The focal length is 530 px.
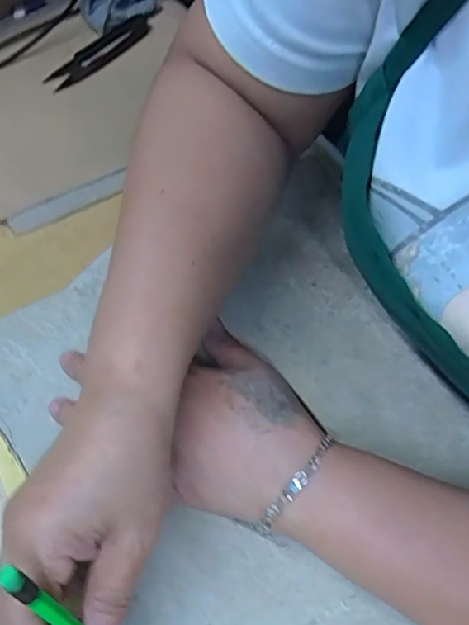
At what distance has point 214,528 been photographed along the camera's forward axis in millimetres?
263

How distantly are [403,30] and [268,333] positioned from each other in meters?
0.168

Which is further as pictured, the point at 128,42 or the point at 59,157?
the point at 128,42

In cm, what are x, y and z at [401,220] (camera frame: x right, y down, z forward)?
(6.5, -3.5, 22.8)

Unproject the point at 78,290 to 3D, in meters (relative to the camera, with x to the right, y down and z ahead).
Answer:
(-0.101, -0.013, 0.339)

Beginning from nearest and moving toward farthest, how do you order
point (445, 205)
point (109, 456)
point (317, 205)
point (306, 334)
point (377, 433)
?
point (109, 456) < point (445, 205) < point (377, 433) < point (306, 334) < point (317, 205)

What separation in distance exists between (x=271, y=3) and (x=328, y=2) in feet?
0.077

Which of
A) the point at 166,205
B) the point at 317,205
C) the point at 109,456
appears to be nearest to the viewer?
the point at 109,456

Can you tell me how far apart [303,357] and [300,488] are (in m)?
0.109

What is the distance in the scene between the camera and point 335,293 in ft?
1.153

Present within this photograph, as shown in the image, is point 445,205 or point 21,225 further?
point 21,225

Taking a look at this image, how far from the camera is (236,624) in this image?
0.242 metres

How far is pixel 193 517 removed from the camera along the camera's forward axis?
264 millimetres

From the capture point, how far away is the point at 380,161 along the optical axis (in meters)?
0.231

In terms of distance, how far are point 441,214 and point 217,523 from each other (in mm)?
175

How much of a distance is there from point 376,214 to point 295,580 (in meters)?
0.177

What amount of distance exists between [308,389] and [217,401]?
0.247 feet

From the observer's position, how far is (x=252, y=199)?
27.9 centimetres

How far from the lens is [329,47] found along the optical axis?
246mm

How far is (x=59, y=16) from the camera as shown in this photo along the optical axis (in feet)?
1.539

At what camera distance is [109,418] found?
206 mm

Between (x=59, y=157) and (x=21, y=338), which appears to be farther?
(x=59, y=157)

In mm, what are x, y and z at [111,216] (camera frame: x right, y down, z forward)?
(-83, -62, 361)
